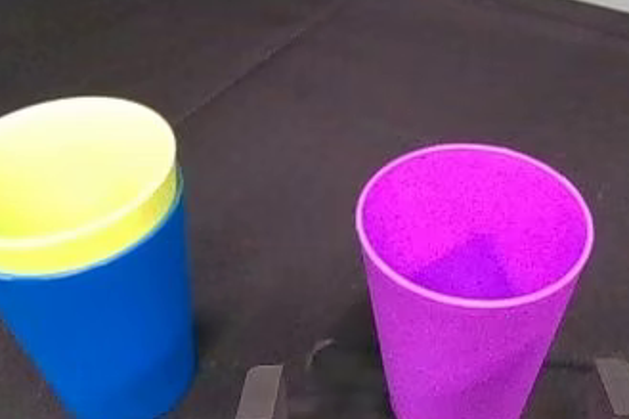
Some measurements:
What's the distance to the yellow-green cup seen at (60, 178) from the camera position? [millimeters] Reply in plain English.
The yellow-green cup seen at (60, 178) lies at roughly 234 mm from the camera.

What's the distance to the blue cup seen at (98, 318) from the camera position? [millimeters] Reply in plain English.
The blue cup seen at (98, 318) lies at roughly 200 mm from the camera.

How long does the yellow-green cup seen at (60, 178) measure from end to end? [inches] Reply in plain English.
In real life, the yellow-green cup seen at (60, 178) is about 3.9 in long.

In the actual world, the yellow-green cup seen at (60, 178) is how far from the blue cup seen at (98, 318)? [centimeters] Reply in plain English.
From the yellow-green cup seen at (60, 178) to the blue cup seen at (98, 318) it is 5.5 cm.

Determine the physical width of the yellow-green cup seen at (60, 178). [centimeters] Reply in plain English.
To grasp the yellow-green cup seen at (60, 178), the gripper must open about 5.8 cm.

